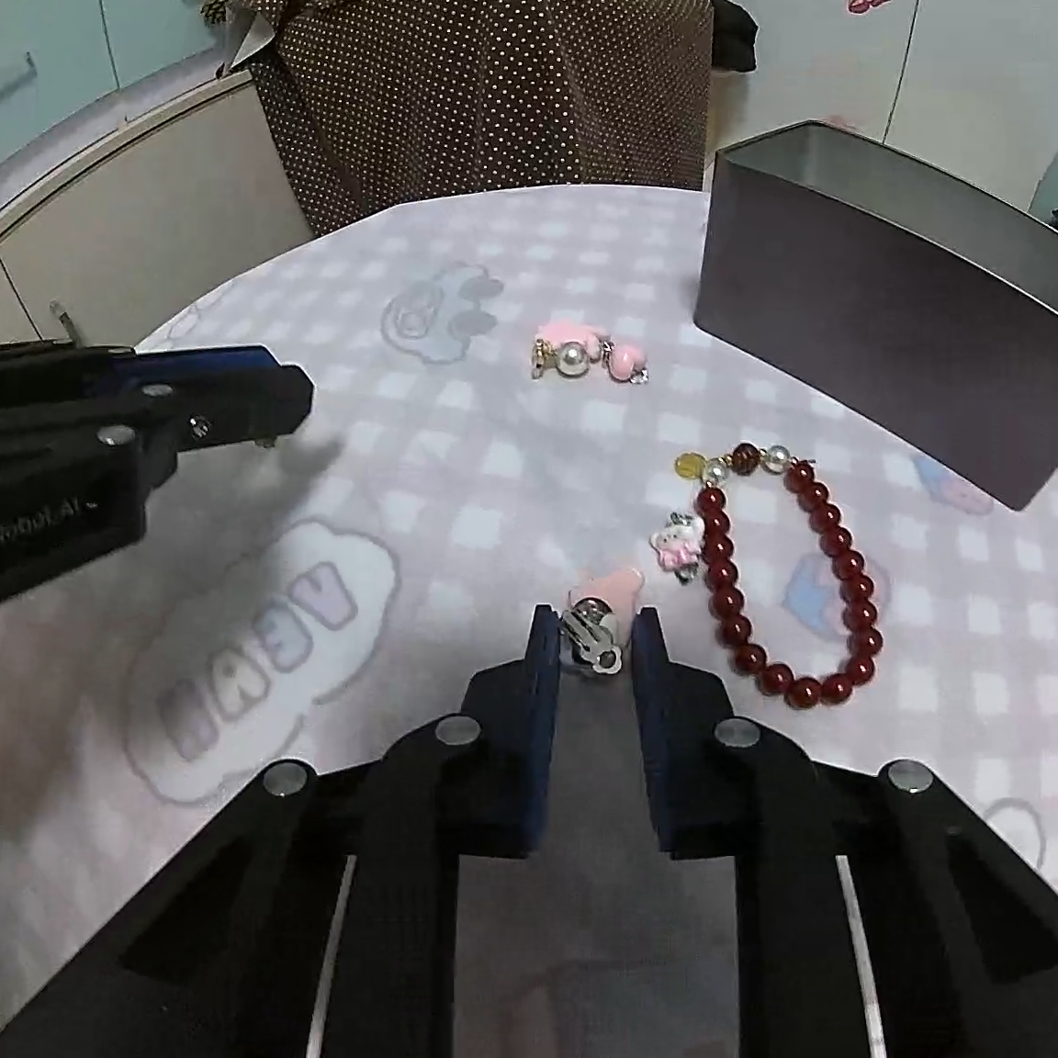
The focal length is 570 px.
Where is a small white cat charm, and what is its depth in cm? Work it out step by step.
Pixel: (675, 541)
Opposite edges: (673, 574), (678, 512)
Span in pixels = √((678 − 673)² + (574 − 512)²) = 62 px
Actual span ≈ 1.7 cm
Depth = focal length × actual span ÷ span in pixels = 570 × 1.7 ÷ 62 = 15.6 cm
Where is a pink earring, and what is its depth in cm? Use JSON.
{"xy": [601, 611], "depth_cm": 13.1}
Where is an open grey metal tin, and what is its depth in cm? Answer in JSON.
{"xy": [896, 327], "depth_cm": 15.0}
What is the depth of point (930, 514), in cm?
15.3
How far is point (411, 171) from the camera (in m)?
0.627
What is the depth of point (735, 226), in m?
0.166
